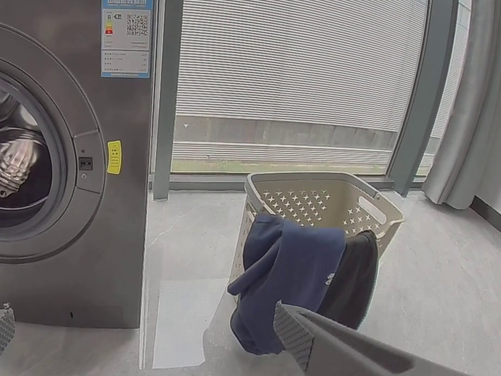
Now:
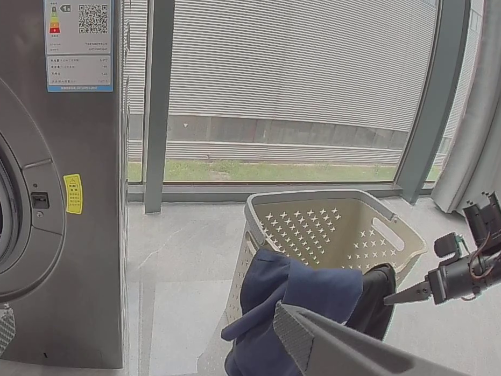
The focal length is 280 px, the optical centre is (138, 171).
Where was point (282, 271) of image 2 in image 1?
[277, 229]
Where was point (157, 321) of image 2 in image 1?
[168, 290]
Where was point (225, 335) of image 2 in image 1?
[230, 290]
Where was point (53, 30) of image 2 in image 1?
[108, 32]
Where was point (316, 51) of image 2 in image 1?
[311, 52]
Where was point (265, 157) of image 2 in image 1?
[263, 149]
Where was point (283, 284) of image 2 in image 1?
[278, 239]
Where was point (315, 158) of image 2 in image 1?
[310, 151]
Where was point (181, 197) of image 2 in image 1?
[187, 186]
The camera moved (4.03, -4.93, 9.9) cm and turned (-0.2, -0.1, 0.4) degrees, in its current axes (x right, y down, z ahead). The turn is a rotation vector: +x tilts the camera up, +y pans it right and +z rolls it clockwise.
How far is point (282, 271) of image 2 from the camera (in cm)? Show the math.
Match in image 1: (277, 229)
Lens distortion: too large to triangulate
Depth ≈ 39.5 cm
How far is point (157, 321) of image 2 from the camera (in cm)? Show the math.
Match in image 1: (168, 290)
Lens distortion: too large to triangulate
Depth ≈ 68.3 cm
